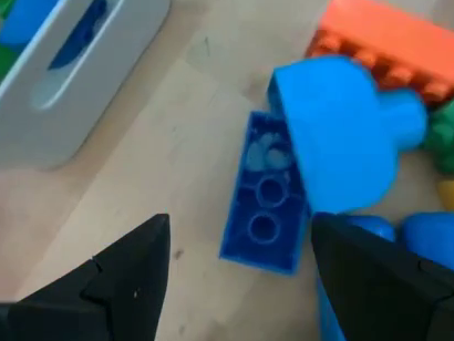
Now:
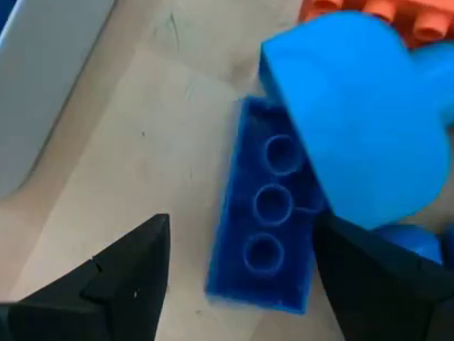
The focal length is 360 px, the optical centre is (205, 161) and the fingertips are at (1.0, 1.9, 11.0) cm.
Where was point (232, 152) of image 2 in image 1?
[242, 150]
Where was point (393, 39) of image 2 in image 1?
[369, 83]
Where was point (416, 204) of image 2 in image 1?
[369, 199]
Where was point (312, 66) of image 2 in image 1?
[311, 93]
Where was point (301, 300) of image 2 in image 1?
[292, 264]
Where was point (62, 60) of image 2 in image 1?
[118, 65]
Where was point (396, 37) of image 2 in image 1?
[372, 81]
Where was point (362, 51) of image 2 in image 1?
[348, 87]
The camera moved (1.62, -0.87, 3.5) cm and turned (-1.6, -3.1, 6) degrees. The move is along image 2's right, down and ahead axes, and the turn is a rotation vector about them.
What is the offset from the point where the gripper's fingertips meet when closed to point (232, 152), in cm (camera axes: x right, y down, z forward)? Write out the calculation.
Same point in image 1: (242, 150)
Lens distortion: small
Corrected for the turn = (242, 150) rotated by (1.6, 3.1, -6) degrees = (260, 135)
Shift in x = 260 - 232 = 28 px
Pixels from centre = 260 - 205 = 55 px
Depth = (focal length * move right - pixels from centre * move ahead) / shift = (360 * 1.62 - 55 * 3.5) / 28 = (583.2 - 192.5) / 28 = 390.7 / 28 = 14.0 cm
Right of the camera = (x - centre x) * depth / focal length = (232 - 205) * 14.0 / 360 = 1.1 cm
Down from the camera = (y - centre y) * depth / focal length = (152 - 161) * 14.0 / 360 = -0.3 cm
From the fingertips = (right, down, depth) - fingertips = (1.1, -0.3, 14.0) - (1.0, 1.9, 11.0) = (0.1, -2.2, 3.0) cm
Between the fingers? no
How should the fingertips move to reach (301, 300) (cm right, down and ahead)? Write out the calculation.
Same point in image 1: (292, 264)
Lens distortion: small
Corrected for the turn = (292, 264) rotated by (1.6, 3.1, -6) degrees = (322, 244)
Shift in y = 244 - 300 = -56 px
Pixels from centre = 244 - 161 = 83 px
Depth = (focal length * move down - pixels from centre * move ahead) / shift = (360 * (-0.87) - 83 * 3.5) / (-56) = (-313.2 - 290.5) / (-56) = -603.7 / (-56) = 10.8 cm
Right of the camera = (x - centre x) * depth / focal length = (301 - 205) * 10.8 / 360 = 2.9 cm
Down from the camera = (y - centre y) * depth / focal length = (300 - 161) * 10.8 / 360 = 4.2 cm
From the fingertips = (right, down, depth) - fingertips = (2.9, 4.2, 10.8) - (1.0, 1.9, 11.0) = (1.9, 2.3, -0.2) cm
Between the fingers? no
